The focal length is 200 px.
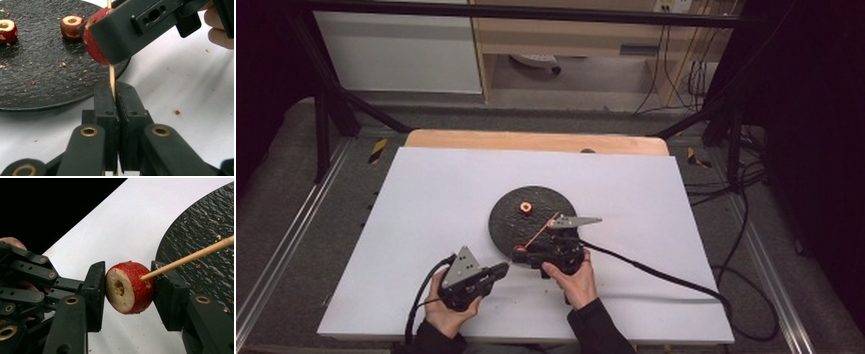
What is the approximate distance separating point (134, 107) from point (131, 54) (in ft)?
0.110

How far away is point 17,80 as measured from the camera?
181 millimetres

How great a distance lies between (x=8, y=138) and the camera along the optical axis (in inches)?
6.02

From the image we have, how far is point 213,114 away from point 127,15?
14.7cm

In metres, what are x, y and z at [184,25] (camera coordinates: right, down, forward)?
(0.050, -0.047, 0.161)

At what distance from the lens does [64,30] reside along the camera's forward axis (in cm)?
23.2

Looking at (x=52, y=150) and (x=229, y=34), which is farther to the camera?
(x=52, y=150)

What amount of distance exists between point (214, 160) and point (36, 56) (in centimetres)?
19.1

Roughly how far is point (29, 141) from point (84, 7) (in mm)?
201

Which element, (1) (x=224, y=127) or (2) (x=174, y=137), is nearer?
(2) (x=174, y=137)

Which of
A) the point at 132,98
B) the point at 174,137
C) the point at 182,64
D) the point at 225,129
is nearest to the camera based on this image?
the point at 174,137

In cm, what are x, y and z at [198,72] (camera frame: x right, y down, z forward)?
(9.2, -1.7, 24.5)

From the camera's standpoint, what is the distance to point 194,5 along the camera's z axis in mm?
104

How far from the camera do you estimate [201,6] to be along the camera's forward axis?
104mm

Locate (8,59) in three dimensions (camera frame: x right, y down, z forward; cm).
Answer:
(-11.3, -3.0, 20.1)

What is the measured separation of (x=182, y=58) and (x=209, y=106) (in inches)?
2.93

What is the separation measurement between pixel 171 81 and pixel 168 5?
0.134 meters

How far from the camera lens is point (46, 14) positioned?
0.267m

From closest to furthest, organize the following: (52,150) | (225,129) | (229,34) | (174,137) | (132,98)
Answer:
(174,137), (132,98), (229,34), (52,150), (225,129)

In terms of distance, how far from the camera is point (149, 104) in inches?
7.93

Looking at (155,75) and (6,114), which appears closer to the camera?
(6,114)

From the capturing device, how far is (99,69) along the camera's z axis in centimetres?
20.5

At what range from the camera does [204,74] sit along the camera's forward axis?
0.801 feet
